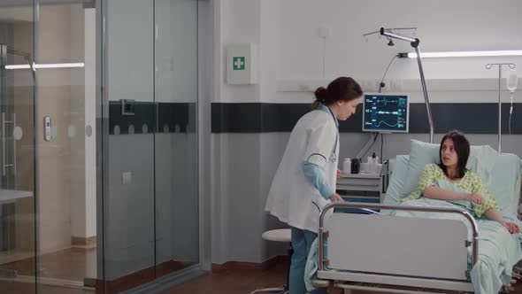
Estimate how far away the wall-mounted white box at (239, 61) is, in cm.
583.6
